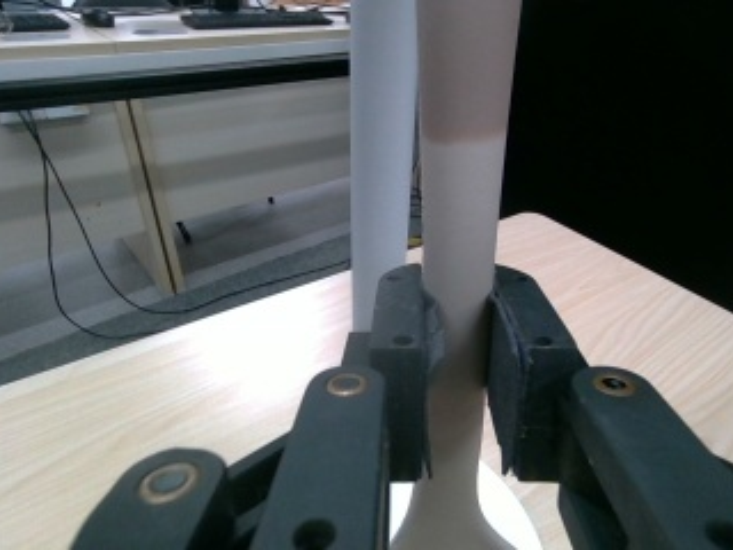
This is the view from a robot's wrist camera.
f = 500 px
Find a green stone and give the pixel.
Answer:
The camera can't see the green stone from here.
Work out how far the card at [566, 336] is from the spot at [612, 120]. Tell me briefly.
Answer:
This image doesn't seem to have a card in it.
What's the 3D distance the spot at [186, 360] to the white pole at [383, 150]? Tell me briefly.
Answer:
My estimate is 35.4 centimeters.
